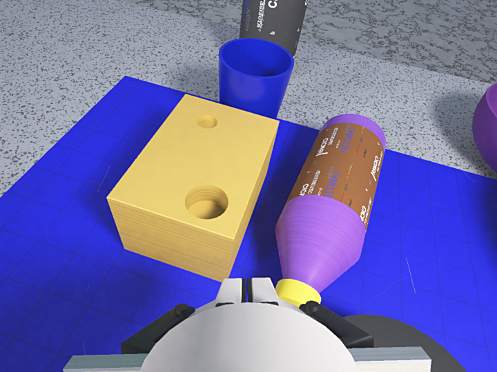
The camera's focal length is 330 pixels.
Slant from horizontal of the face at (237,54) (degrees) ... 87
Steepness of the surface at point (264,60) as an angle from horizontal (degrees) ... 86
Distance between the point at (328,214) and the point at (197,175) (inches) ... 4
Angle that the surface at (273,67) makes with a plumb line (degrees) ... 4
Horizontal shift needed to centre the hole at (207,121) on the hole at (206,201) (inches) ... 3
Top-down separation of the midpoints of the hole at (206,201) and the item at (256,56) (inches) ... 5
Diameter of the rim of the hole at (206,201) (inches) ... 1
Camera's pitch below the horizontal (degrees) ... 50
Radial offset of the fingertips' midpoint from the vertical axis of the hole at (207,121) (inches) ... 6
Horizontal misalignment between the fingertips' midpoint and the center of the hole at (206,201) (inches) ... 3
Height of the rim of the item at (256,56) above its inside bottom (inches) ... 4
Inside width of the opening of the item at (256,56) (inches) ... 2
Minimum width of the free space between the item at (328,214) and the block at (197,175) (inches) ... 1
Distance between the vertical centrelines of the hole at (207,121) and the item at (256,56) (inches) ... 3
